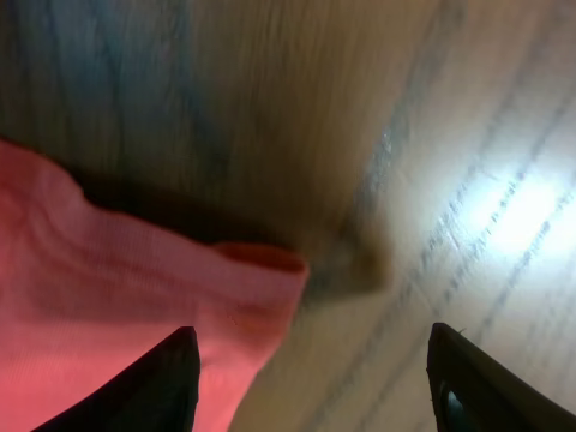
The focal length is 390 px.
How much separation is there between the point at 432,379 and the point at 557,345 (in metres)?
0.058

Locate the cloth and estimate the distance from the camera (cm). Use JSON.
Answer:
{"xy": [76, 276], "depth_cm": 10.7}

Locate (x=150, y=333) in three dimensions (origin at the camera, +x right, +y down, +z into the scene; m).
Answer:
(-0.039, 0.033, 0.113)

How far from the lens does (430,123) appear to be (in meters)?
0.094

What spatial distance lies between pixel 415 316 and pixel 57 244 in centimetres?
10.1

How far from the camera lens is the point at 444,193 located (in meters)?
0.100

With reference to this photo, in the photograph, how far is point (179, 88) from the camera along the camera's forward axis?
0.314 feet

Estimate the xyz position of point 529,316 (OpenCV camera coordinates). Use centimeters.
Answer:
(7.2, 3.0, 11.2)

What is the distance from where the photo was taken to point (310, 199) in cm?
10.4

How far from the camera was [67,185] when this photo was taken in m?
0.102

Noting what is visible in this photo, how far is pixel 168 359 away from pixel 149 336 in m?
0.036

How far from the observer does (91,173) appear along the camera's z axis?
0.347ft

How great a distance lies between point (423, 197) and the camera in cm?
10.1

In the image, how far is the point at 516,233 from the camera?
4.03 inches

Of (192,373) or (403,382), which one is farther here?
(403,382)

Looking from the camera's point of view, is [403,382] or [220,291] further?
[403,382]

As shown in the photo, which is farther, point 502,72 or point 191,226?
point 191,226

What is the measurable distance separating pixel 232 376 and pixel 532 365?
94 millimetres
